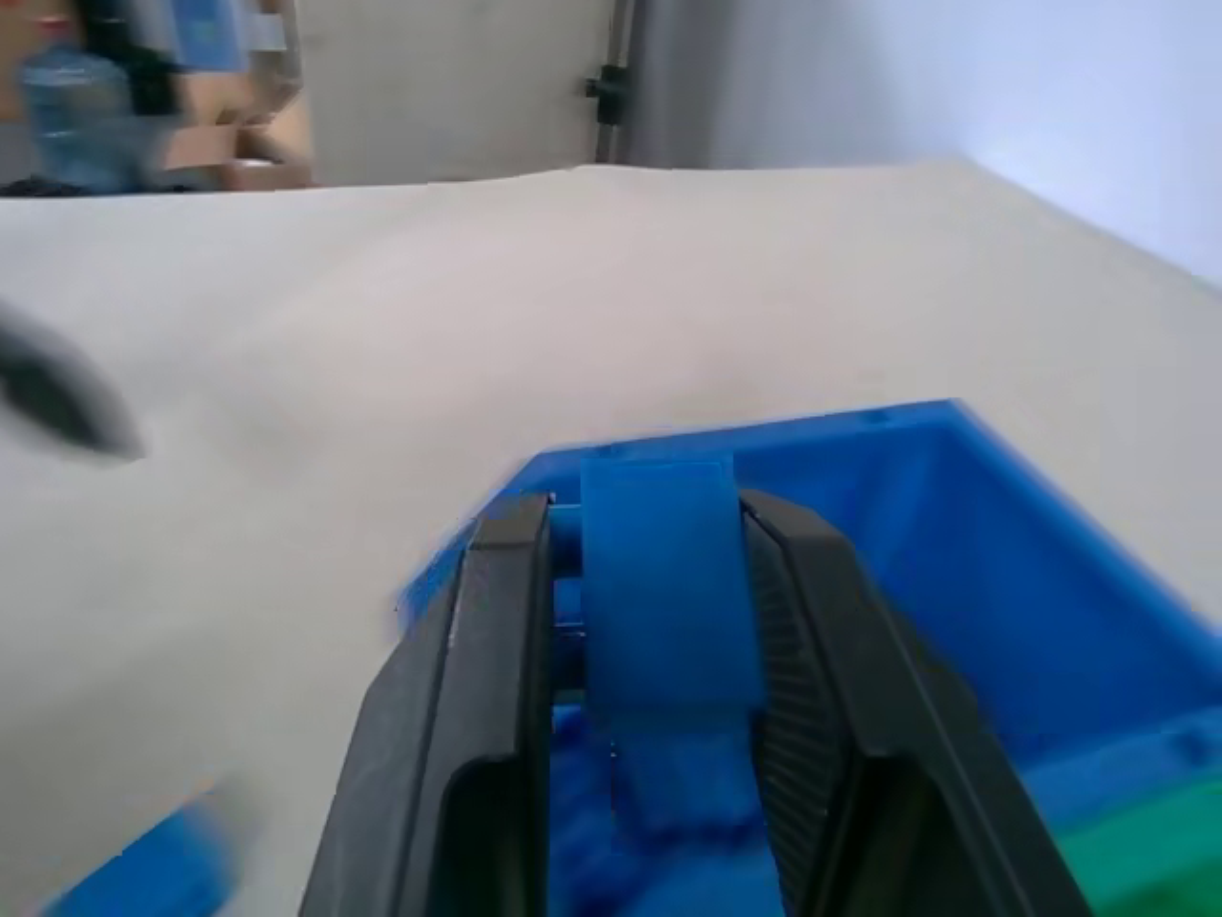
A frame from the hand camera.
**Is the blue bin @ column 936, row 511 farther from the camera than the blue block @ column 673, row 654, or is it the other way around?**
The blue bin

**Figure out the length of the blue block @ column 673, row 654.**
3.0 centimeters

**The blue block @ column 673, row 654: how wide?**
1.8 centimeters

